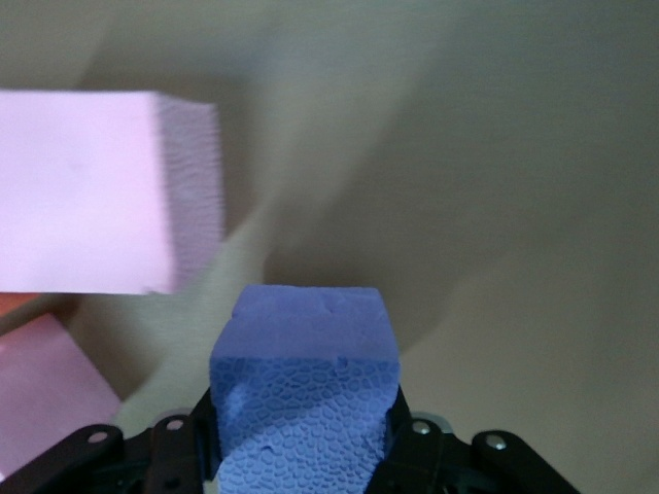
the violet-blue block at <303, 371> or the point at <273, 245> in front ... the violet-blue block at <303, 371>
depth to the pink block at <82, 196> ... 117 mm
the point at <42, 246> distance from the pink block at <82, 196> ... 21 mm
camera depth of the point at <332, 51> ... 162 mm
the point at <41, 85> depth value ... 163 mm
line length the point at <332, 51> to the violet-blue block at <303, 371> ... 125 mm
